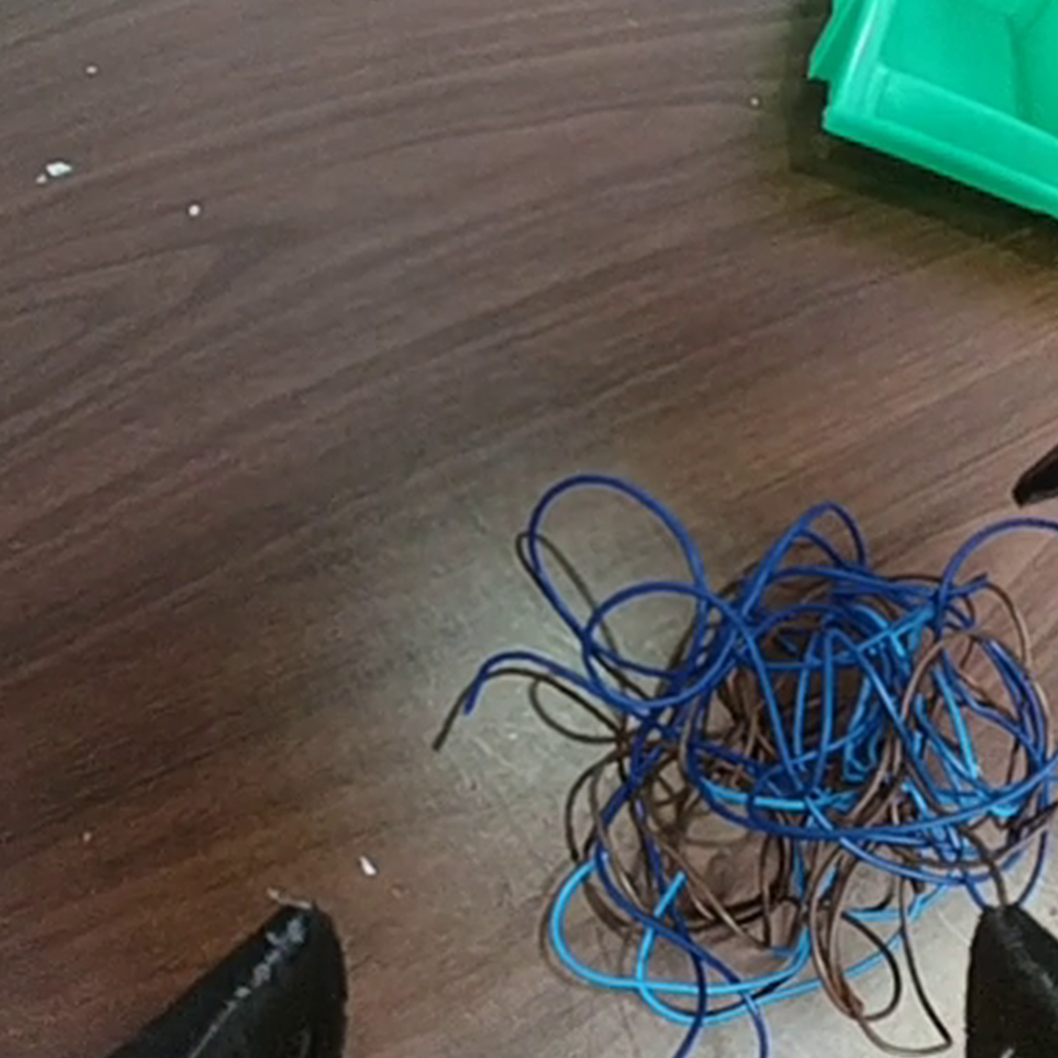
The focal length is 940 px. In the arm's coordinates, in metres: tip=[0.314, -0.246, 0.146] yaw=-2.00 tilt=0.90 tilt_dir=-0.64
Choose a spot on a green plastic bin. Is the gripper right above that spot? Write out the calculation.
Green plastic bin: at (989, 57)
Going straight down, the gripper lands at: (515, 924)
Error right in the picture: about 0.197 m
Error up in the picture: about 0.361 m
Picture right, in the arm's axes = (cos(yaw), sin(yaw)) = (cos(-2.00), sin(-2.00)) = (-0.416, -0.909)
Picture up, in the arm's axes = (-sin(yaw), cos(yaw)) = (0.909, -0.416)
Move = error right * picture right + error up * picture up = 0.197 * (-0.416, -0.909) + 0.361 * (0.909, -0.416) = (0.246, -0.329) m
Target = tip + move = (0.314, -0.246) + (0.246, -0.329) = (0.560, -0.575) m
Length of the move = sqrt(0.246^2 + (-0.329)^2) = 0.411 m
Lined up (within 0.02 m)? 0.411 >= 0.02, so no
